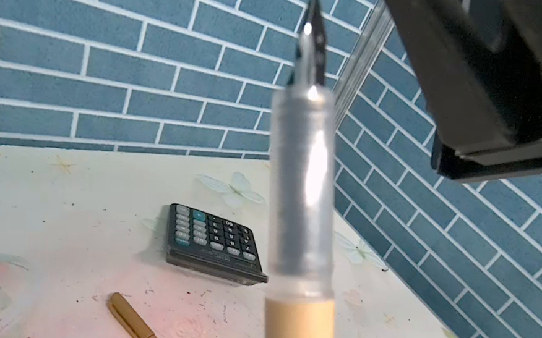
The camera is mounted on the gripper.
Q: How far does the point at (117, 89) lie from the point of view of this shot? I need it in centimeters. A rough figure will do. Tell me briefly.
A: The estimated depth of the point at (117, 89) from the camera is 60 centimeters.
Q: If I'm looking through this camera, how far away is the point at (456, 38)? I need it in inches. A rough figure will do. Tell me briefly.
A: The distance between the lens and the point at (456, 38) is 4 inches.
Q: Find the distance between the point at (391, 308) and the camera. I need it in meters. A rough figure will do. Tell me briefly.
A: From the viewpoint of this photo, the point at (391, 308) is 0.62 meters away.
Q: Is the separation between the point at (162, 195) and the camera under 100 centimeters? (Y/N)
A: Y
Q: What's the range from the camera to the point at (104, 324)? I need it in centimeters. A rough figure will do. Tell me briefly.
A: The camera sees the point at (104, 324) at a depth of 38 centimeters.
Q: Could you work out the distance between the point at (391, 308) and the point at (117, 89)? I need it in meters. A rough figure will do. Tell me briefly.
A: Straight-line distance, the point at (391, 308) to the point at (117, 89): 0.49 meters.
